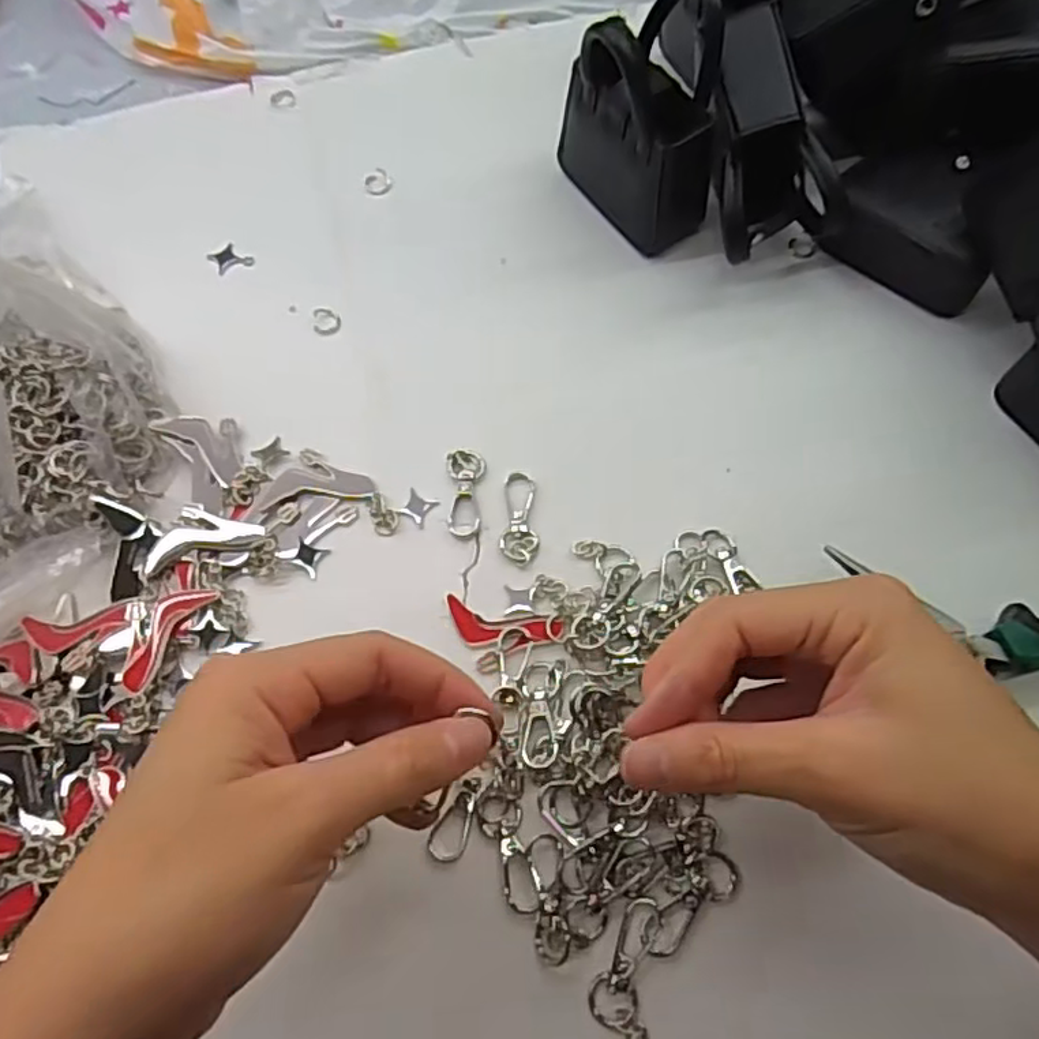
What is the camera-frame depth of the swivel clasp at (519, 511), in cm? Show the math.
Opposite edges: (525, 474), (517, 566)
True size parallel to the image plane ≈ 3.8 cm
Apparent size = √((525 - 517)² + (566 - 474)²) = 92 px
Focal length ≈ 780 px
Depth = focal length · true size / apparent size = 780 · 3.8 / 92 = 32.2 cm
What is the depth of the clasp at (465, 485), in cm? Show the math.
Opposite edges: (465, 449), (465, 540)
True size parallel to the image plane ≈ 3.8 cm
Apparent size = 540 - 449 = 91 px
Depth = focal length · true size / apparent size = 780 · 3.8 / 91 = 32.6 cm
